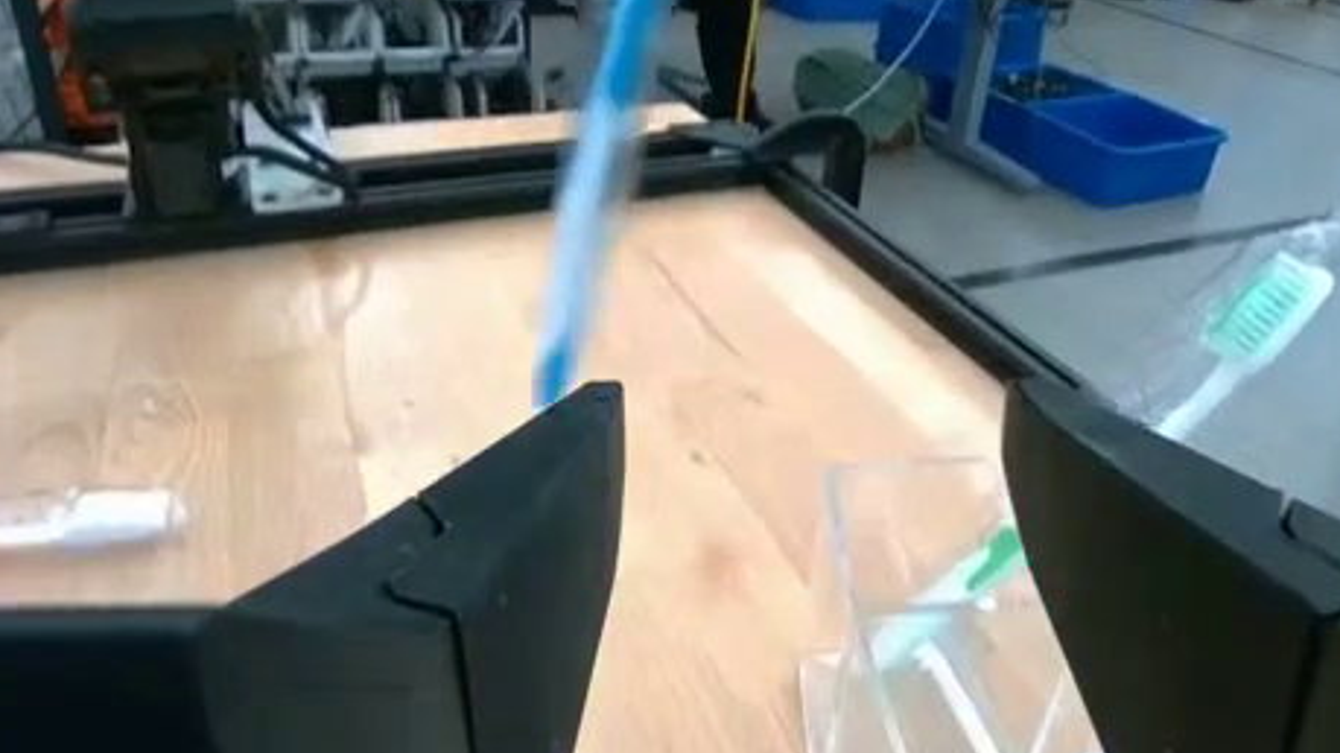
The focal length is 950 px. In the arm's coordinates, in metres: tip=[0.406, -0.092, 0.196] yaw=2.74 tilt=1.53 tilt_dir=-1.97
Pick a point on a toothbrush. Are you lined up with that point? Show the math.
Toothbrush: at (1274, 307)
Going straight down, the gripper lands: below the image
Gap right in the image ≈ 0.117 m
Gap up in the image ≈ 0.101 m
Image right, in the arm's axes = (cos(yaw), sin(yaw)) = (cos(2.74), sin(2.74)) = (-0.920, 0.391)
Image up, in the arm's axes = (-sin(yaw), cos(yaw)) = (-0.391, -0.920)
Move = gap right × image right + gap up × image up = 0.117 × (-0.920, 0.391) + 0.101 × (-0.391, -0.920) = (-0.147, -0.047) m
New position = tip + move = (0.406, -0.092) + (-0.147, -0.047) = (0.259, -0.139) m
Length of the move = √((-0.147)² + (-0.047)²) = 0.154 m
Lined up (within 0.02 m)? 0.154 ≥ 0.02, so no
